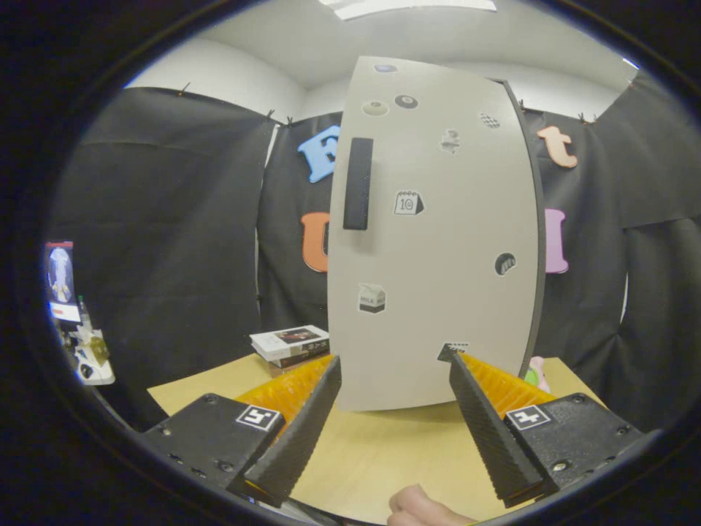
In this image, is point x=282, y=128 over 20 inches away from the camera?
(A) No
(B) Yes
B
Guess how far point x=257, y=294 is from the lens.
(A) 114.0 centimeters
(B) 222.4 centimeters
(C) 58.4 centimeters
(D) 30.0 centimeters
A
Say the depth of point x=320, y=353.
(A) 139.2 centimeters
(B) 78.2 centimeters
B
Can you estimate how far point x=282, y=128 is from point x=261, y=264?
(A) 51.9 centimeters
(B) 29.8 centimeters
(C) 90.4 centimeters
C
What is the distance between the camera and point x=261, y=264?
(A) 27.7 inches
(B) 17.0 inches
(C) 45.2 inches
C
